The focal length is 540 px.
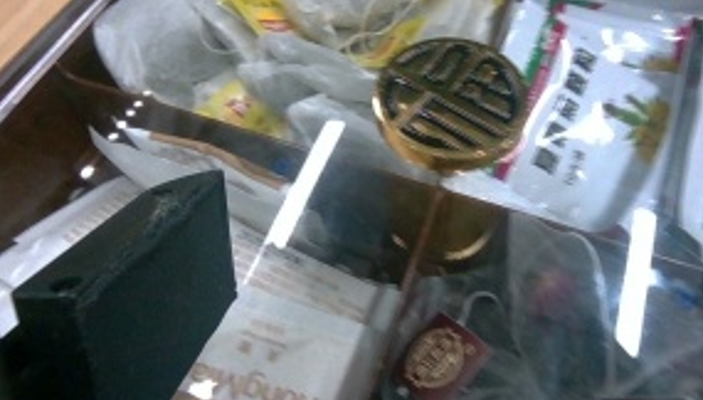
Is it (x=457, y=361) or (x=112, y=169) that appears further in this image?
(x=112, y=169)

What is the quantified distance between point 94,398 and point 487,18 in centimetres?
16.5

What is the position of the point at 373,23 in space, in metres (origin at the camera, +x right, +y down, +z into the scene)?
(0.008, -0.061, 0.183)

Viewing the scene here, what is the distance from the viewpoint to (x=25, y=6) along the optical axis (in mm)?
270

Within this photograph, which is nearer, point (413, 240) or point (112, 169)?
point (413, 240)

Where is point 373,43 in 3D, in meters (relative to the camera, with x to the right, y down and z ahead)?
(0.008, -0.054, 0.182)

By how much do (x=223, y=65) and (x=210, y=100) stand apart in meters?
0.015

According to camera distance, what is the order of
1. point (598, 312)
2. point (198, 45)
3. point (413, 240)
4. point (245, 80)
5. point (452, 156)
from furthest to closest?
1. point (198, 45)
2. point (245, 80)
3. point (413, 240)
4. point (598, 312)
5. point (452, 156)

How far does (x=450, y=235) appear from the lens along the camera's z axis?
5.68 inches

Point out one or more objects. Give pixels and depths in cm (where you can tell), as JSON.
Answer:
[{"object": "transparent lid", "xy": [637, 277]}, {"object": "round brass knob", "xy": [452, 104], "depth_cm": 10.8}]

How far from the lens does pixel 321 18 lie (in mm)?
181

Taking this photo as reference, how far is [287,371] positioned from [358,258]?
3.6 centimetres

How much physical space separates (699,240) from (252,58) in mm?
150

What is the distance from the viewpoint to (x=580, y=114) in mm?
153

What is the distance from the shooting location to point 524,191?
14.6 cm

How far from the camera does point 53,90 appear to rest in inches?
6.76

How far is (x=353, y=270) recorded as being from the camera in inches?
6.36

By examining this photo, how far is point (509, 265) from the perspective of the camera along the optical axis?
135mm
